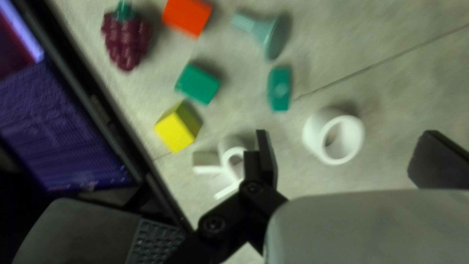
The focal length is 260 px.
Any idea how wide the green block at column 197, row 84 is? Report lengths in mm.
Answer: Somewhere near 41 mm.
Say the depth of the red-orange block at column 186, row 13. Report lengths in mm.
Answer: It's roughly 255 mm from the lens.
Let me know the depth of the green block at column 197, row 84. Report lengths in mm.
Answer: The camera is 281 mm from the green block at column 197, row 84.
I want to know how far the red-orange block at column 186, row 13 is from the green block at column 197, row 84. Report lengths in mm.
Answer: About 70 mm apart.
